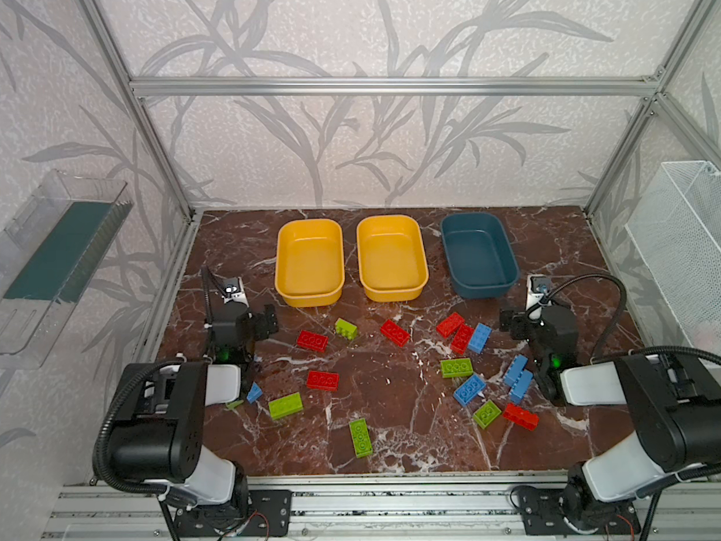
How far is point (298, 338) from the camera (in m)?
0.95
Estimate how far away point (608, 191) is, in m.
1.18
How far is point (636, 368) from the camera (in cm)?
50.5
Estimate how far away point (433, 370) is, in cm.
92.4
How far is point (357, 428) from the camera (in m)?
0.83
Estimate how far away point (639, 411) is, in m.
0.49
